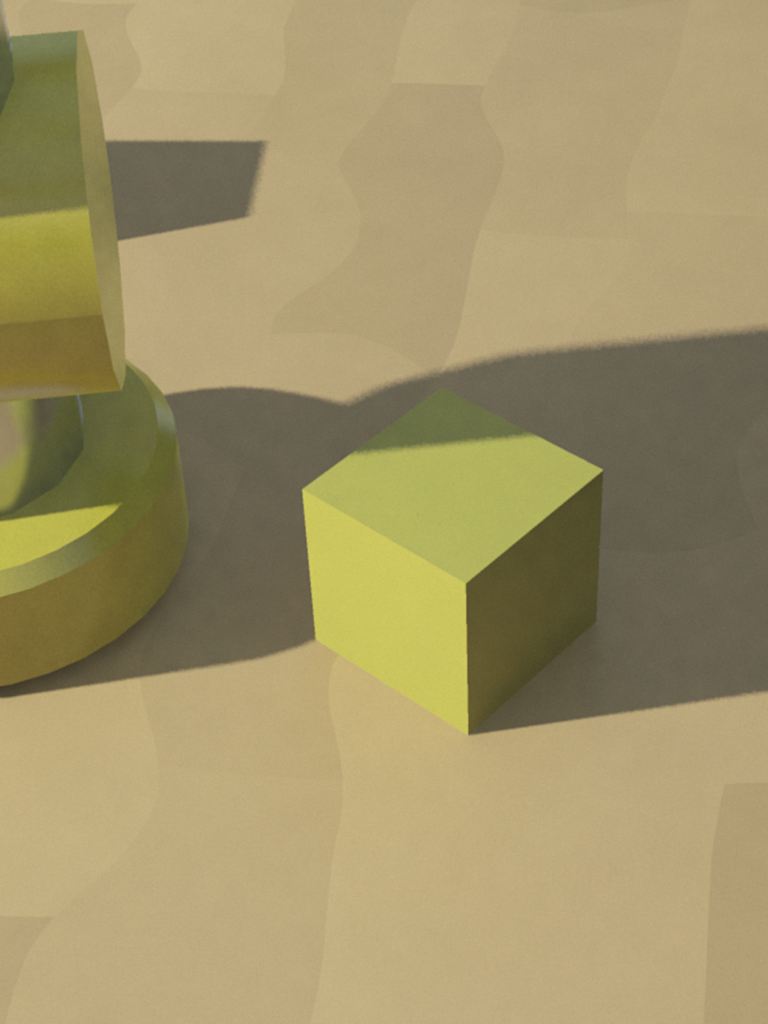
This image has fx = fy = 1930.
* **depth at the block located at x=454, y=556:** 0.405 meters
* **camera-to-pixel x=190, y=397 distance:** 0.526 meters
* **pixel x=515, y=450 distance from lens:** 0.431 meters
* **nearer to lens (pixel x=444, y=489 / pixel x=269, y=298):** pixel x=444, y=489
